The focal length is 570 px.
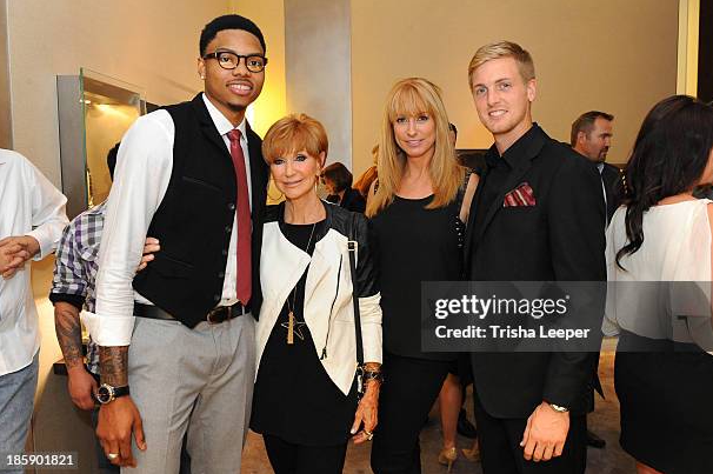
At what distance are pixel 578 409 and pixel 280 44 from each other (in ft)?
19.0

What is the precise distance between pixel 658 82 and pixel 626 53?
526mm

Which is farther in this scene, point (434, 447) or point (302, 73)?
point (302, 73)

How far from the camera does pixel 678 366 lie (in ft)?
5.66

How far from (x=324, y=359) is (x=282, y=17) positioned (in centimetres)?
550

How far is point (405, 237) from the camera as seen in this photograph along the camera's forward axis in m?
2.06

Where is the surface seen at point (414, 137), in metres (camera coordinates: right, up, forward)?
(0.22, 0.38, 2.14)

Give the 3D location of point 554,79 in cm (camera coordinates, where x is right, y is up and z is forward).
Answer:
(231, 183, 659)

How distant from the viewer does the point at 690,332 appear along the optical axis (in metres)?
1.71

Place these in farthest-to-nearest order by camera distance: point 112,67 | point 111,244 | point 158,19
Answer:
point 158,19, point 112,67, point 111,244

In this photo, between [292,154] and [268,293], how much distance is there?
1.51 feet

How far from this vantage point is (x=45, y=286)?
2.53 meters

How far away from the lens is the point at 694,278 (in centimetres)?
166

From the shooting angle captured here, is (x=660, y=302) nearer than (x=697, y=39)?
Yes

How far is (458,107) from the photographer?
21.5 feet

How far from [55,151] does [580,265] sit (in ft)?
7.48

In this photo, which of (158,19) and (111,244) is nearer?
(111,244)

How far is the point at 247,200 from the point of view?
1.77 metres

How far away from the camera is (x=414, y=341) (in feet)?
6.70

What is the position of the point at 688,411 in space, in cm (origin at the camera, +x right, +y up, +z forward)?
(100, -52, 171)

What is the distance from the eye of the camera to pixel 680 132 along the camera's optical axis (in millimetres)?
1713

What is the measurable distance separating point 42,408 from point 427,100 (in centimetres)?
205

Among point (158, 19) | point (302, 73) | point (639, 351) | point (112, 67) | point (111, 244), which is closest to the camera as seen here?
point (111, 244)
